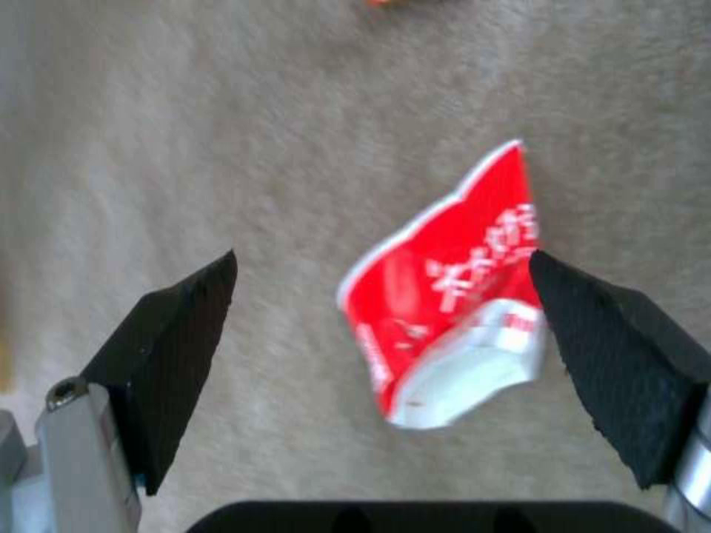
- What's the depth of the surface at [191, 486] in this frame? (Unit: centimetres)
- 40.9 centimetres from the camera.
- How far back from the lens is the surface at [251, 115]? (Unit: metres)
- I'd say 0.387 metres.
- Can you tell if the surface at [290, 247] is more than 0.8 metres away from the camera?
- No
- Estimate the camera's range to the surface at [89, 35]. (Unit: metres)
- Estimated at 0.567 metres.
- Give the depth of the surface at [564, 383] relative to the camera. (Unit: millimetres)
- Estimated at 239 millimetres.
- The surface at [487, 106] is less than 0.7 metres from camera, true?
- Yes
